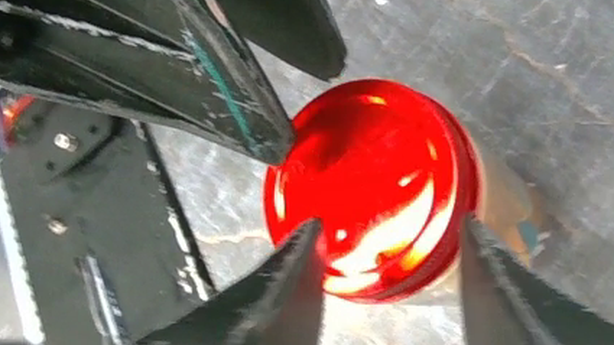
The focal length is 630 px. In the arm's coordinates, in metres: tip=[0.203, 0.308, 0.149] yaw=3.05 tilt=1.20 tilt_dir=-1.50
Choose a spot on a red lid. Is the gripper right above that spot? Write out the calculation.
Red lid: pixel (377, 175)
Spot straight below the gripper: (415, 241)
Error right in the picture ≈ -0.012 m
Error up in the picture ≈ 0.019 m
Picture right, in the arm's axes = (cos(yaw), sin(yaw)) = (cos(3.05), sin(3.05)) = (-0.996, 0.091)
Picture up, in the arm's axes = (-sin(yaw), cos(yaw)) = (-0.091, -0.996)
Move = error right * picture right + error up * picture up = -0.012 * (-0.996, 0.091) + 0.019 * (-0.091, -0.996) = (0.010, -0.020) m
Goal = tip + move = (0.203, 0.308) + (0.010, -0.020) = (0.213, 0.288) m
Length of the move = sqrt(0.010^2 + (-0.020)^2) = 0.022 m
Lined up (within 0.02 m)? 0.022 >= 0.02, so no
